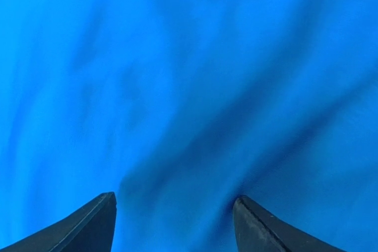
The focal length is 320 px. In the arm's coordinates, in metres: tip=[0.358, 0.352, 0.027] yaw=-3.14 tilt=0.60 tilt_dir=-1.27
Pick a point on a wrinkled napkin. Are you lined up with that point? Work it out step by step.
Wrinkled napkin: pixel (197, 83)
Going straight down, the gripper lands at: (177, 194)
Error right in the picture ≈ 0.009 m
Error up in the picture ≈ 0.053 m
Picture right, in the arm's axes = (cos(yaw), sin(yaw)) = (cos(-3.14), sin(-3.14)) = (-1.000, -0.002)
Picture up, in the arm's axes = (-sin(yaw), cos(yaw)) = (0.002, -1.000)
Move = error right × picture right + error up × picture up = 0.009 × (-1.000, -0.002) + 0.053 × (0.002, -1.000) = (-0.009, -0.053) m
New position = tip + move = (0.358, 0.352) + (-0.009, -0.053) = (0.349, 0.299) m
Length of the move = √((-0.009)² + (-0.053)²) = 0.054 m
Lined up (within 0.02 m)? 0.054 ≥ 0.02, so no
